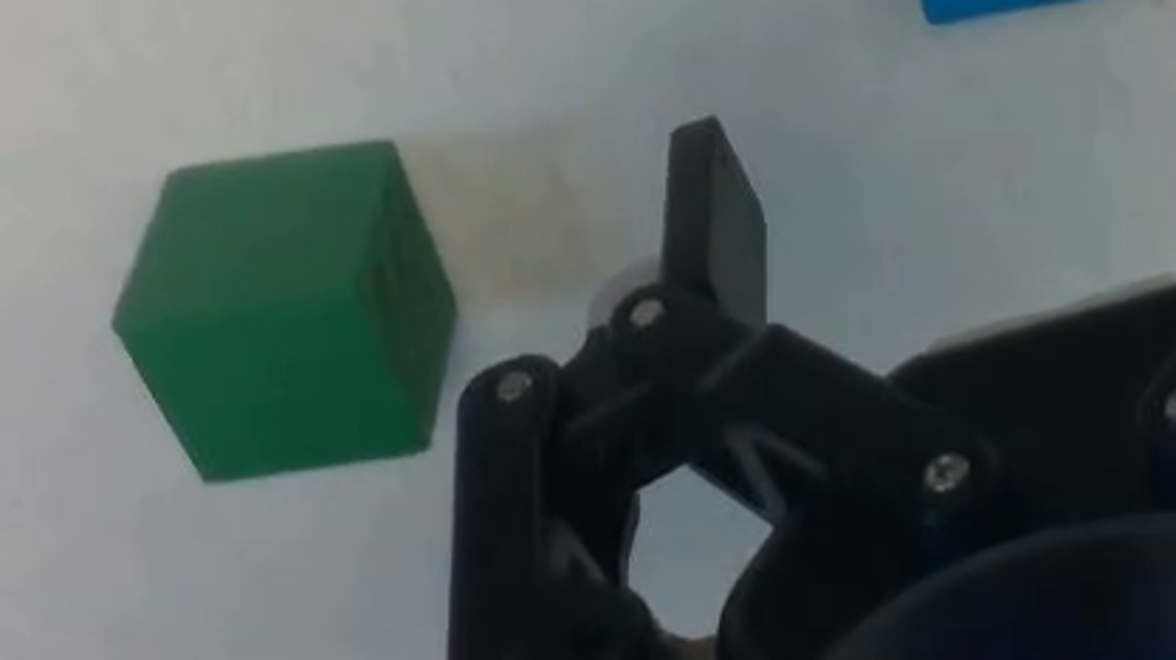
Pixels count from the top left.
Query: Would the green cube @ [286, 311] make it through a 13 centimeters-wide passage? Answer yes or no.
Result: Yes
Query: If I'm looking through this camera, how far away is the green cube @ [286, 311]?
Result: About 34.0 centimeters from the camera.
